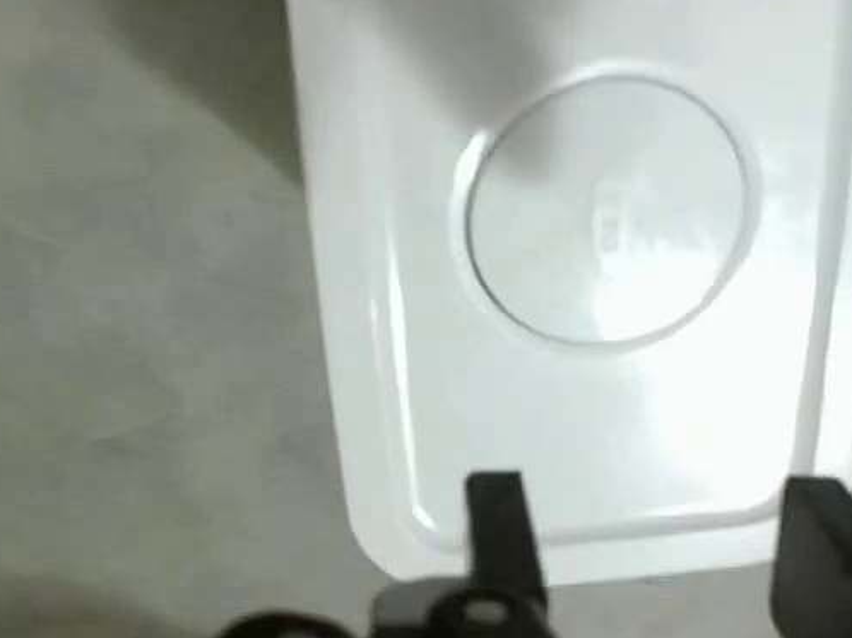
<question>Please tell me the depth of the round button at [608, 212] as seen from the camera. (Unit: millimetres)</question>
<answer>227 millimetres.</answer>
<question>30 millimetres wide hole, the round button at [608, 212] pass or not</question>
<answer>No.</answer>
